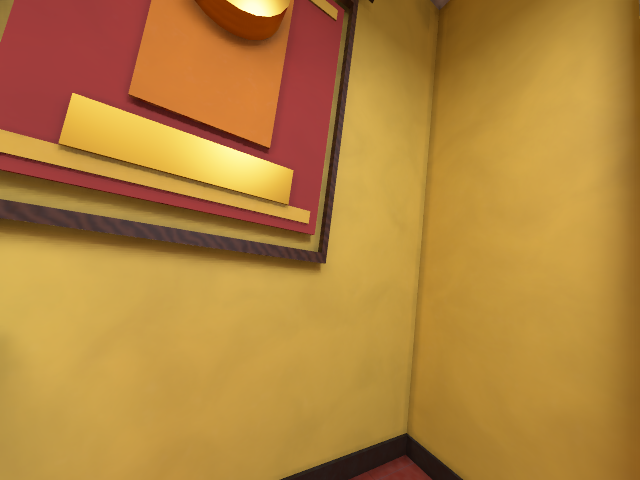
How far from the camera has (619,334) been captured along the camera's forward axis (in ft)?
2.740

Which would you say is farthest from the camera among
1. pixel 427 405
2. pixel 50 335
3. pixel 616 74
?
pixel 427 405

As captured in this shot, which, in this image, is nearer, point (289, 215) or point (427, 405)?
point (289, 215)

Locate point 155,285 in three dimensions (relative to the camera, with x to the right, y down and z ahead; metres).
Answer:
(-0.594, 0.164, 0.831)

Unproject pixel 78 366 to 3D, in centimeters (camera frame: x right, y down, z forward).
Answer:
(-76.0, 39.8, 72.3)

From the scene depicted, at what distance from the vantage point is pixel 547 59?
1.161 meters

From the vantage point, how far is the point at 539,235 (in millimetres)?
1072

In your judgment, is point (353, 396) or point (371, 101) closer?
point (353, 396)

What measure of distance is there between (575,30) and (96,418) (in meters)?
2.505

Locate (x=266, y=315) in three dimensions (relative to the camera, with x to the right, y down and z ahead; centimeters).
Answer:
(-24.0, 33.9, 103.2)

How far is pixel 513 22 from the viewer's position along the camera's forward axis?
4.363 feet

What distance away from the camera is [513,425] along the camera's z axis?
103.7cm

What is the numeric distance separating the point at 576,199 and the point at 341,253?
41.32 inches

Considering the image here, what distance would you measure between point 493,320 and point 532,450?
52.0 centimetres

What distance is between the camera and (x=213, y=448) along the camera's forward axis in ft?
2.972

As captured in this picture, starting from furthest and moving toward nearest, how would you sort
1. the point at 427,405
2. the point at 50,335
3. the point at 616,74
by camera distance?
the point at 427,405, the point at 616,74, the point at 50,335

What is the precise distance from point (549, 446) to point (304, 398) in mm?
1025

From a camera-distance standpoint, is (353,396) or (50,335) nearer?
(50,335)

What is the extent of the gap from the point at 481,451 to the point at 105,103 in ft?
6.936

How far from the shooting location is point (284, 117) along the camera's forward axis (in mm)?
1052

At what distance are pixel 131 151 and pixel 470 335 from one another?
1712mm

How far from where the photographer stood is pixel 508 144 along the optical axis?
124.5cm

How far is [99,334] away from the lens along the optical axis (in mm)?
751
